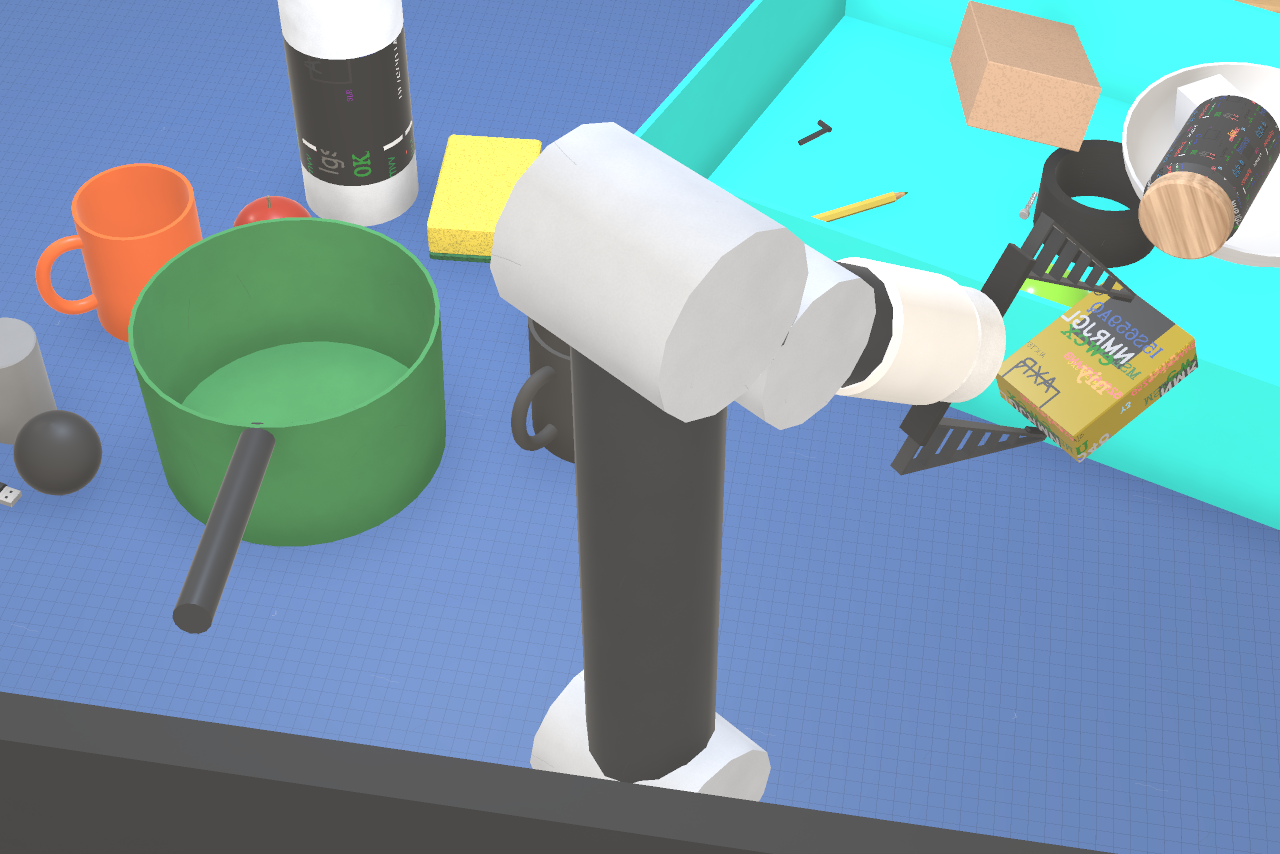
Question: What is the distance between the camera and the pencil at [860, 206]?
(1) 2.7 ft
(2) 5.0 ft
(3) 9.5 ft
(4) 1.4 ft
Answer: (2)

Question: Can you tell how far the spot at [293, 348] is from the camera?
(1) 4.7 ft
(2) 2.9 ft
(3) 7.7 ft
(4) 12.5 ft
Answer: (1)

Question: Tell me the distance from the viewpoint to the box at [1096, 370].
(1) 1.9 ft
(2) 3.7 ft
(3) 0.9 ft
(4) 7.5 ft
Answer: (2)

Question: which is nearer, the spot at [181, 427] or the spot at [833, 324]
(1) the spot at [833, 324]
(2) the spot at [181, 427]
Answer: (1)

Question: Where along the depth axis is the spot at [570, 533], counting from the camera?
(1) 4.3 ft
(2) 9.5 ft
Answer: (1)

Question: Which has the larger distance to the camera, the spot at [871, 14] or the pot at [285, 361]?
(1) the spot at [871, 14]
(2) the pot at [285, 361]
Answer: (1)

